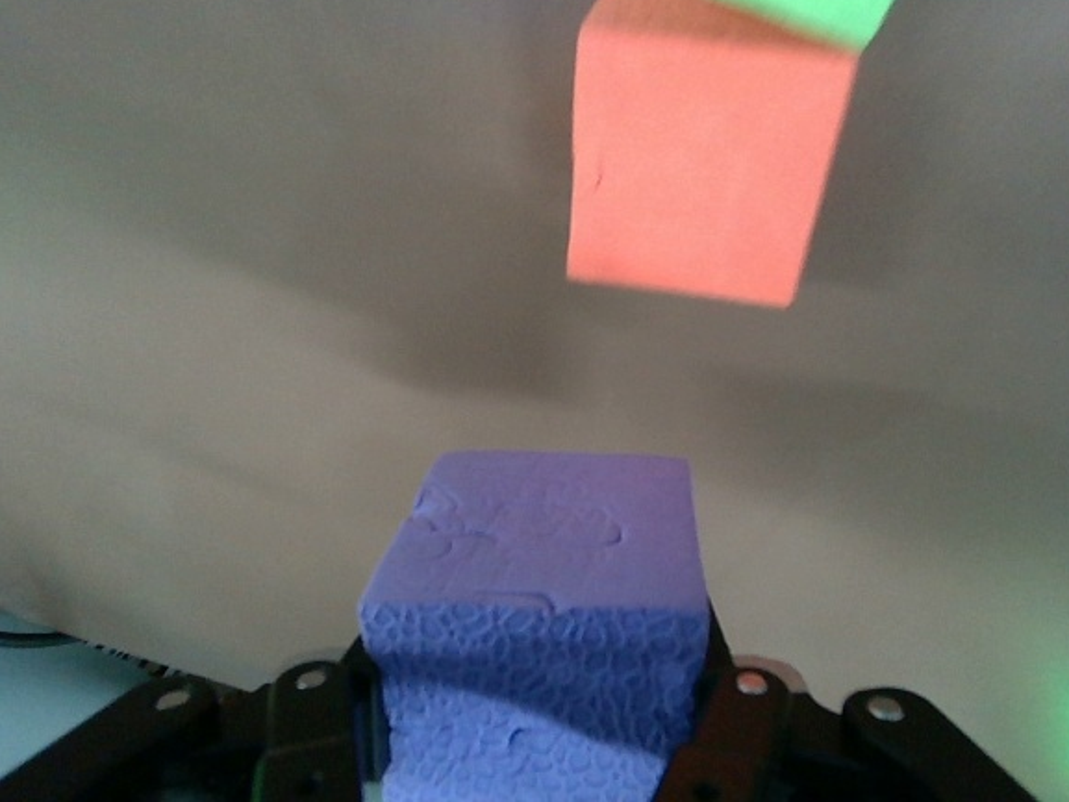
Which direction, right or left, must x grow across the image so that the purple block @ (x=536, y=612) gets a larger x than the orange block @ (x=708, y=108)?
Left
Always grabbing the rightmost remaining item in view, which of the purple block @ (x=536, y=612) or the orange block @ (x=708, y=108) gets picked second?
The purple block
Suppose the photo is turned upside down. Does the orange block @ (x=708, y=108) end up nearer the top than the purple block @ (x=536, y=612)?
No
